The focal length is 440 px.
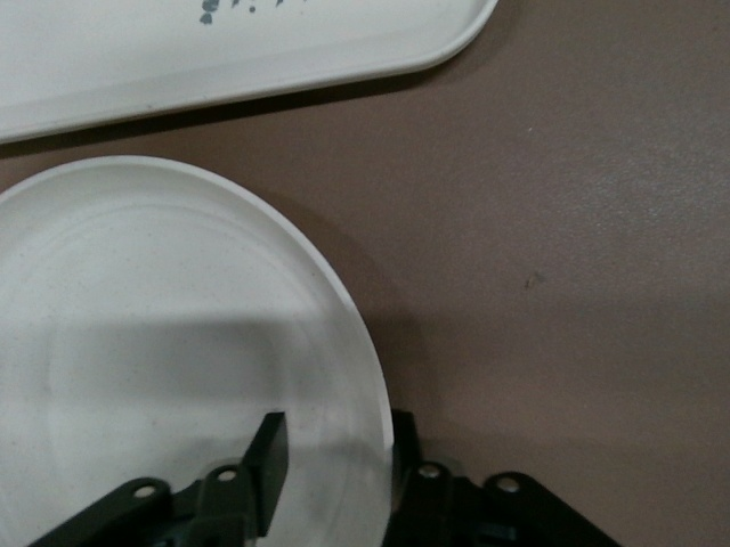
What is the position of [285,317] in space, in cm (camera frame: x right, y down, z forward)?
(-2.9, 1.5, 15.9)

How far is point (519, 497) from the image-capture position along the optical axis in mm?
102

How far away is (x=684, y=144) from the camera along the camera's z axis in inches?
5.67

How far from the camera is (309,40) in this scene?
16.6 cm

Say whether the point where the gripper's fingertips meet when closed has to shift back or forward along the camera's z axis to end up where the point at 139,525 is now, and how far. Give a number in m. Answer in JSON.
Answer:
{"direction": "back", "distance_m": 0.064}

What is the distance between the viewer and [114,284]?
0.173 meters

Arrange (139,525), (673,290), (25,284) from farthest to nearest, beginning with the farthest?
(25,284), (673,290), (139,525)

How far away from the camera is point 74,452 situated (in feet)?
0.588

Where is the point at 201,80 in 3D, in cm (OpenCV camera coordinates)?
(-6.6, -7.7, 17.4)

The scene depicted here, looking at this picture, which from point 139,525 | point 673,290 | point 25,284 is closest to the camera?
point 139,525

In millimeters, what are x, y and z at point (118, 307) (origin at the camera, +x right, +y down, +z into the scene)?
(-99, 13, 174)

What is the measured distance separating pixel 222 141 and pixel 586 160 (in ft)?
0.445

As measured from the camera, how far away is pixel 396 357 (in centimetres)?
16.1

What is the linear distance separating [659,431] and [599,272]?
55mm

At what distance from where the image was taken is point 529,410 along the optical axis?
15.2 centimetres

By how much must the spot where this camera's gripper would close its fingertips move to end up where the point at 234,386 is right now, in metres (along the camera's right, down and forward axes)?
(-0.039, -0.018, 0.001)

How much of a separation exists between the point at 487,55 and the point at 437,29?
0.020 meters

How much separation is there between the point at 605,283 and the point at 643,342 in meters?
0.023

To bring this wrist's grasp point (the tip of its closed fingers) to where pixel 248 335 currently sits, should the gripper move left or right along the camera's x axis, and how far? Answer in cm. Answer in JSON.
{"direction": "left", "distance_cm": 3.3}

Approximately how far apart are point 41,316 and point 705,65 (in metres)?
0.263

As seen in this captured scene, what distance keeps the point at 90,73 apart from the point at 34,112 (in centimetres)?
3.1

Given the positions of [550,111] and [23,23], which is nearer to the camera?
[550,111]

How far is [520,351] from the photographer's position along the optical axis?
0.153 m

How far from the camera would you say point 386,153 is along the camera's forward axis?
0.163 meters

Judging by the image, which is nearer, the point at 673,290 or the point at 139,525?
the point at 139,525

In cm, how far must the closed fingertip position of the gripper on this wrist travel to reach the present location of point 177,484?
6.7

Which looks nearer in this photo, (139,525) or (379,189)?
(139,525)
